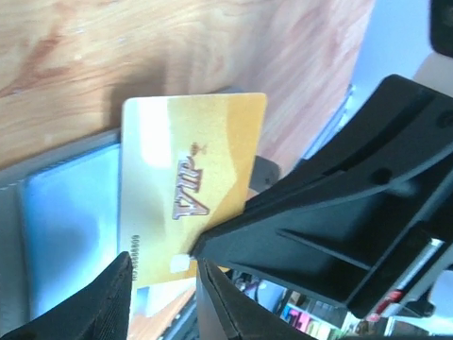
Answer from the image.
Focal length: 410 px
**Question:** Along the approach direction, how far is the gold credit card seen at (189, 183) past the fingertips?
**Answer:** 0.030 meters

